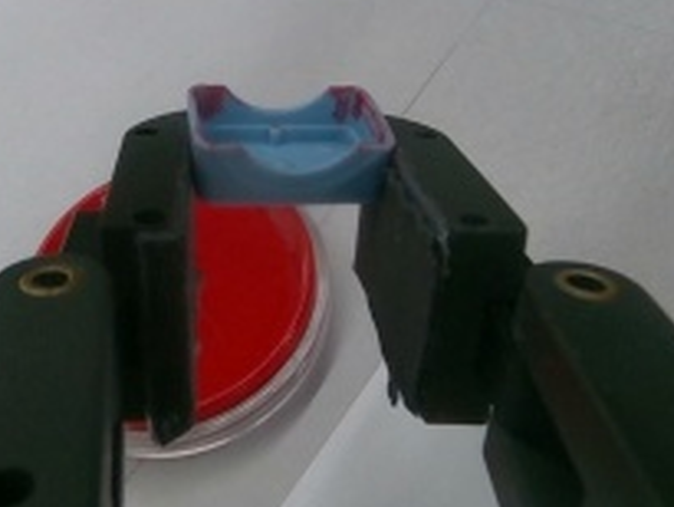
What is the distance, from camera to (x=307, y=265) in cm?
17.2

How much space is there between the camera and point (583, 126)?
0.21m

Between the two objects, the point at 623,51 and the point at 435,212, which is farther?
the point at 623,51

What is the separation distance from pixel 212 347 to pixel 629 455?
116mm

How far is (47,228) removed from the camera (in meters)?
0.20

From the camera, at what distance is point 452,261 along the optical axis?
0.09 m

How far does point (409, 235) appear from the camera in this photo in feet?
0.30

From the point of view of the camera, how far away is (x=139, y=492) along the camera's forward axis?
0.16 meters

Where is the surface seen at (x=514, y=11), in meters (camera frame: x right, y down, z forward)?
(0.056, -0.078, 0.239)

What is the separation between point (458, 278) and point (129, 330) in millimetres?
39

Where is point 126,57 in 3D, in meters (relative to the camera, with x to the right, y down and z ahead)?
(-0.075, -0.070, 0.246)

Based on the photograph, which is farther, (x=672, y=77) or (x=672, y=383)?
(x=672, y=77)

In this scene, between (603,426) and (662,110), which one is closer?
(603,426)

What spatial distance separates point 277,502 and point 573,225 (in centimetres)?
10.0

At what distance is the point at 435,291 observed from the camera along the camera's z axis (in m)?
0.09

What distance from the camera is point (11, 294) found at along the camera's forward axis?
7.1 cm

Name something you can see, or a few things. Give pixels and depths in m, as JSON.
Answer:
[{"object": "dish", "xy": [248, 301], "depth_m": 0.170}]

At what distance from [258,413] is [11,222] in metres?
0.10
